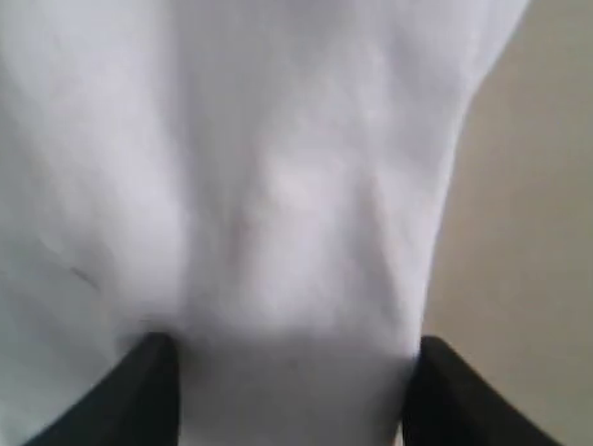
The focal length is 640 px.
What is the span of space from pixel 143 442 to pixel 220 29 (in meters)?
0.062

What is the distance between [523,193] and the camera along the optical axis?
11.2 cm

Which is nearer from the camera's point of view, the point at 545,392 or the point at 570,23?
the point at 570,23

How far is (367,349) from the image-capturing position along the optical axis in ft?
0.366

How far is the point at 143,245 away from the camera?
11.3 centimetres

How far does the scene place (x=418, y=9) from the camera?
0.299 ft

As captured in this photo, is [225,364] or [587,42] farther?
[225,364]

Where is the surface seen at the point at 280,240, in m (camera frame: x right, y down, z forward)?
(-0.003, 0.003, 0.105)

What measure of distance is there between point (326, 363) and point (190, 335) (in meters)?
0.026

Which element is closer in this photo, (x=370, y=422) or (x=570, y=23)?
(x=570, y=23)

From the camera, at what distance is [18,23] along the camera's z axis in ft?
0.329

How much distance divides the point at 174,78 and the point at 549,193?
66 mm

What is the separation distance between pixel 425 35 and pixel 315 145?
2.3cm

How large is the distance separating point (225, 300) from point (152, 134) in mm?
31

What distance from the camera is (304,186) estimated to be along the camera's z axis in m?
0.101

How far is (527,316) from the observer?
123 mm

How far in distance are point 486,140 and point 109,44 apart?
64mm

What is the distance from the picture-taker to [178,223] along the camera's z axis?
11.0 cm

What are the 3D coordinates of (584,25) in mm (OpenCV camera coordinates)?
(43, -30, 96)

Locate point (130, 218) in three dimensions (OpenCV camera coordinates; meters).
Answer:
(-0.029, -0.001, 0.111)

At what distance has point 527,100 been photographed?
0.104 meters
